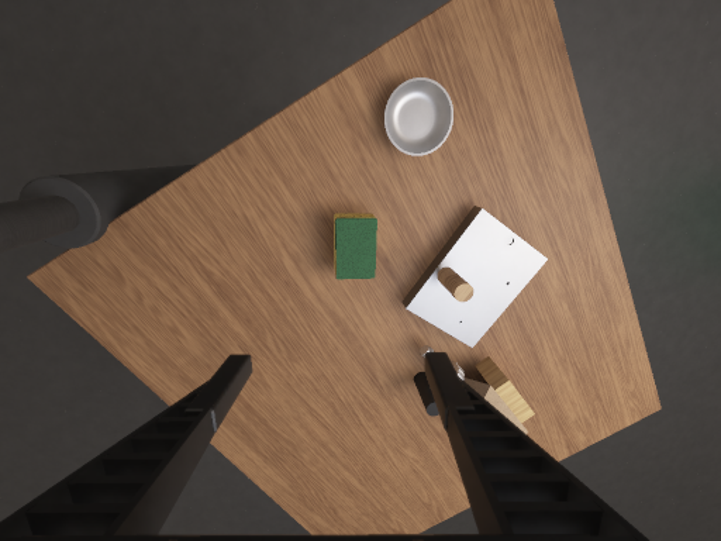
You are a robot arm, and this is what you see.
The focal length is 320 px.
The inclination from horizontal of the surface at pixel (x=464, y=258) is 0°.
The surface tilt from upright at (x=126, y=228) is 90°.
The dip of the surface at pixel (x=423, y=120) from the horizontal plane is 0°.
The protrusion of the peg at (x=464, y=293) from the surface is 6.6 centimeters.
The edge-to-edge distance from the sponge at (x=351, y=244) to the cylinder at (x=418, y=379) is 21.7 centimeters.
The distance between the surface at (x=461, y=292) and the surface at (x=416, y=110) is 24.5 centimeters.
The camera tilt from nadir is 21°.
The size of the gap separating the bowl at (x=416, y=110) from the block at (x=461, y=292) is 10.5 centimeters.
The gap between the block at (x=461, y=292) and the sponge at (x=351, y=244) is 7.5 centimeters.
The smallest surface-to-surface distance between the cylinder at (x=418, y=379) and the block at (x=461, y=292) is 8.9 centimeters.
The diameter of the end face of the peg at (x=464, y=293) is 2.7 centimeters.
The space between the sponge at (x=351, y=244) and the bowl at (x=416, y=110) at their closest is 9.1 centimeters.
